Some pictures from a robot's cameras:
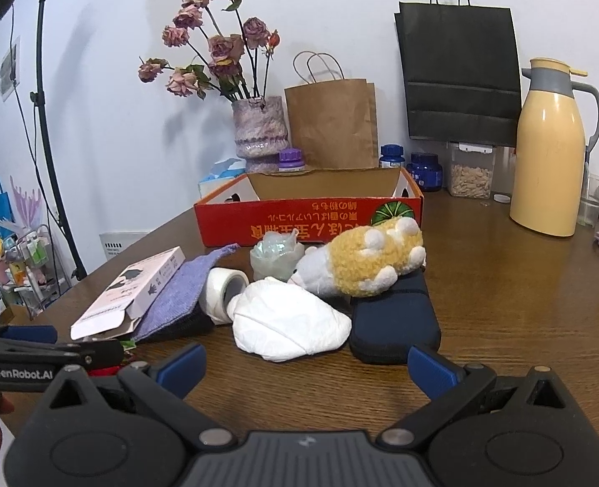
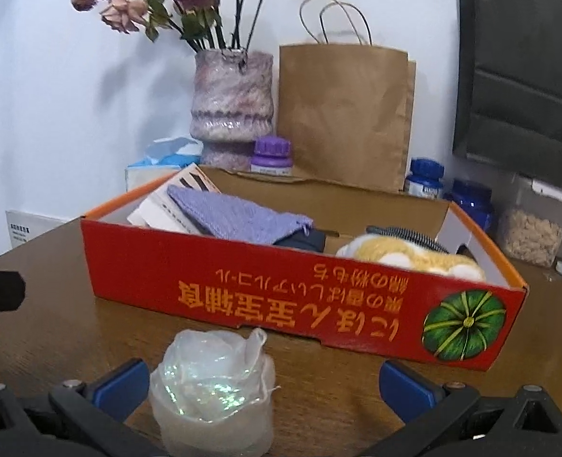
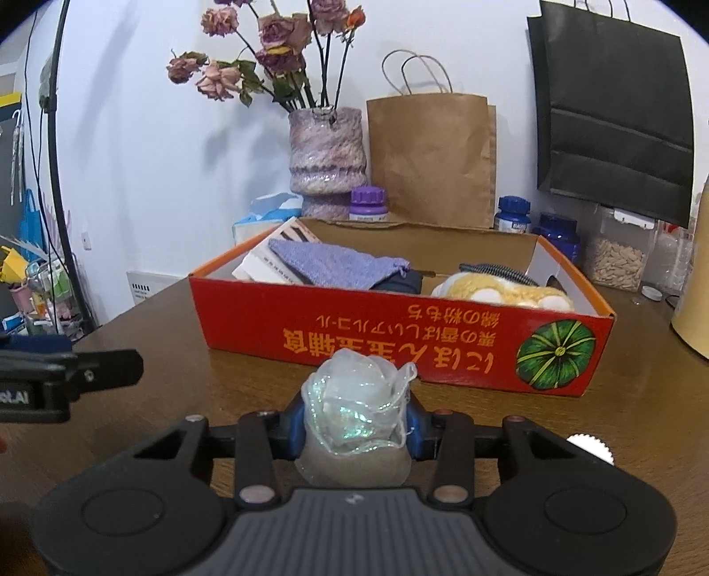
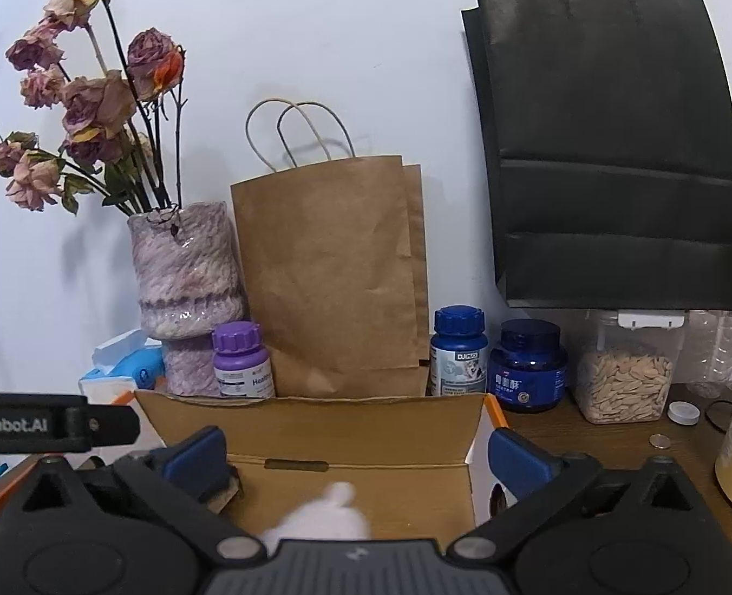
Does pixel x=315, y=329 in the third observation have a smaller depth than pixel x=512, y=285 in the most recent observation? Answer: Yes
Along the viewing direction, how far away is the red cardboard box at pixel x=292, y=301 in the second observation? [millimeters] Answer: 222 mm
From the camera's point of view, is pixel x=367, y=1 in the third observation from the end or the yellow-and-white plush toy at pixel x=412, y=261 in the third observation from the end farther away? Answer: Pixel x=367, y=1 in the third observation from the end
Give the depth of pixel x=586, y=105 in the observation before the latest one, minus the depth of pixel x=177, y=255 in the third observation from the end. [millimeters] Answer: 65 mm
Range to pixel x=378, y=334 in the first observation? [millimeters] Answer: 221 mm
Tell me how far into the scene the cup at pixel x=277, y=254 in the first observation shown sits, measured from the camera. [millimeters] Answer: 311 mm
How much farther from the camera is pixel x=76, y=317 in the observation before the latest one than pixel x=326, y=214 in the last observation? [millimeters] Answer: 846 mm
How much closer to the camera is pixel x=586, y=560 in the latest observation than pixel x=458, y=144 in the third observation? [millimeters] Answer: 380 mm
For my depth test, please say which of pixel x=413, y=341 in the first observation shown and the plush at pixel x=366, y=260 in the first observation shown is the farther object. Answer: The plush at pixel x=366, y=260 in the first observation shown
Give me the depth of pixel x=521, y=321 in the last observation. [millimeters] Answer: 421 mm
